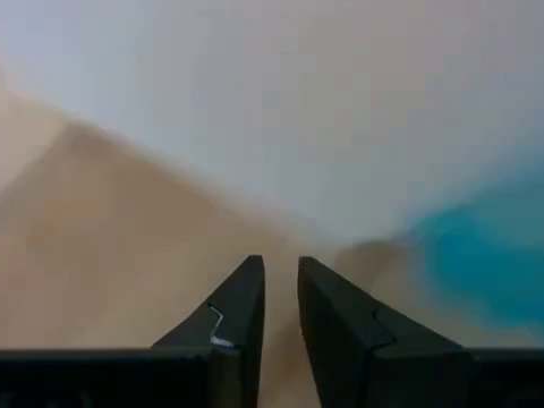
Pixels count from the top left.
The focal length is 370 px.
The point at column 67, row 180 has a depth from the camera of one hundred fifty-eight millimetres.
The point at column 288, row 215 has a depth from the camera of one hundred sixty-two millimetres.
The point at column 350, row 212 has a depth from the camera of one hundred sixty-one millimetres.
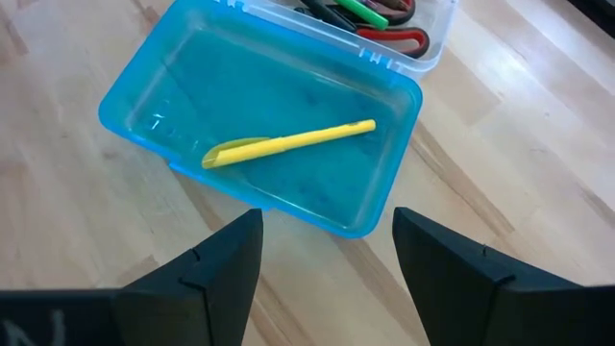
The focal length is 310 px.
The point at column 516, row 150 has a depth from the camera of two hundred sixty-four millimetres.
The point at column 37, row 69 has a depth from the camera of two hundred sixty-six millimetres.
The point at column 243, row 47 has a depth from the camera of two hundred seventy-six millimetres.
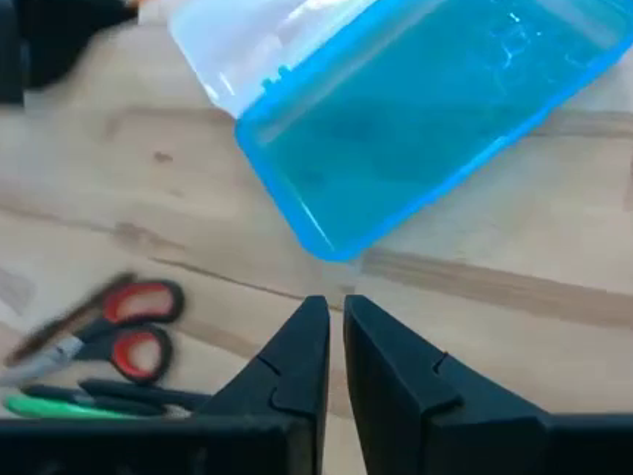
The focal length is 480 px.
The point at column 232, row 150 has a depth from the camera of three hundred sixty-three millimetres.
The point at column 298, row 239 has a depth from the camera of three hundred fourteen millimetres.
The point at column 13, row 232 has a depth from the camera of four hundred thirty-three millimetres.
